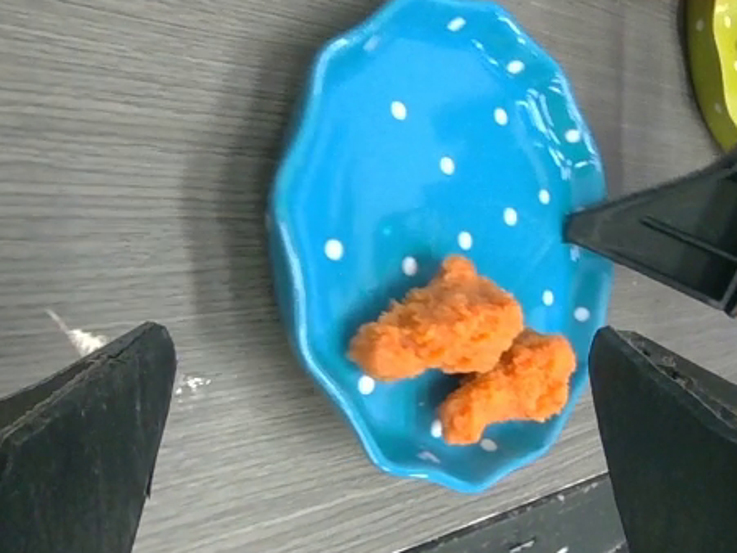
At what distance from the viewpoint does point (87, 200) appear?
8.43 inches

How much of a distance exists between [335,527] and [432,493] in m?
0.052

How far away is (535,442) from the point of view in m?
0.299

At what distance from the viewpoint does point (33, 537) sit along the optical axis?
0.292ft

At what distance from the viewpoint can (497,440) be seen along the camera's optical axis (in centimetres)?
29.6

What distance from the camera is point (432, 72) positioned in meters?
0.291

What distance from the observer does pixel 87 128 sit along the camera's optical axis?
213 millimetres

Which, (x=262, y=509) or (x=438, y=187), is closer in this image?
(x=262, y=509)

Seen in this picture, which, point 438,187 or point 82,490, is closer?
point 82,490

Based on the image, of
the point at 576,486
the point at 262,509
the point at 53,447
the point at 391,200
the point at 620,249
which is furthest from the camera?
the point at 576,486

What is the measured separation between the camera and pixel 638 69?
16.01 inches

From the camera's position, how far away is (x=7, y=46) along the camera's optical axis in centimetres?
19.8

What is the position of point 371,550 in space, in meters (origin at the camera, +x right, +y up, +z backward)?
(0.002, -0.111, -0.291)

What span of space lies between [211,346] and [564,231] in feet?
0.608

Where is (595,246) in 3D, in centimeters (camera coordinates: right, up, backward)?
(11.1, 1.5, -33.9)

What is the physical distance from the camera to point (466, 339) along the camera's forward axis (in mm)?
259

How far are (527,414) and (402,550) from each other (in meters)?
0.079

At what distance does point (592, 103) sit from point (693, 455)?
1.034ft

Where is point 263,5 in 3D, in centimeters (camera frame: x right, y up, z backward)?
(-3.7, 9.6, -24.8)

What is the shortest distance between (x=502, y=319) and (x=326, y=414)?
7.6 cm

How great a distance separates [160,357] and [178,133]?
0.112 metres

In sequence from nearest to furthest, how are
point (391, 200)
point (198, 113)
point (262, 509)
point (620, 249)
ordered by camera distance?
point (198, 113) < point (262, 509) < point (391, 200) < point (620, 249)

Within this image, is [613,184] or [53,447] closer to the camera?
[53,447]
